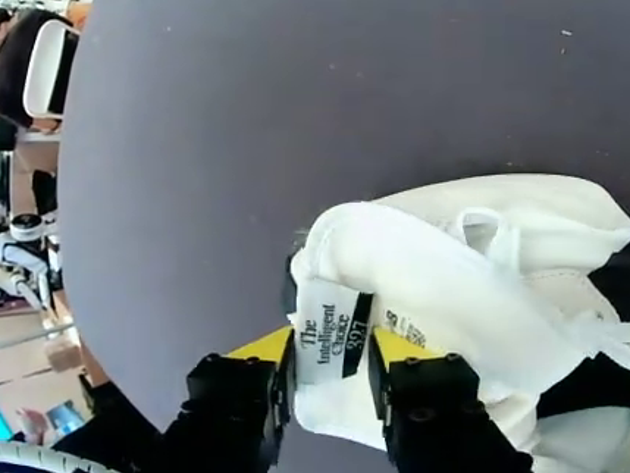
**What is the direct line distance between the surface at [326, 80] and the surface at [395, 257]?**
110 mm

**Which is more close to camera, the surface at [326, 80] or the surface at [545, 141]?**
the surface at [545, 141]

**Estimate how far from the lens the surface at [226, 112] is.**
195 mm

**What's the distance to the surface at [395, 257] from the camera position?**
103 mm

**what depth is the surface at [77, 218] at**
386 mm

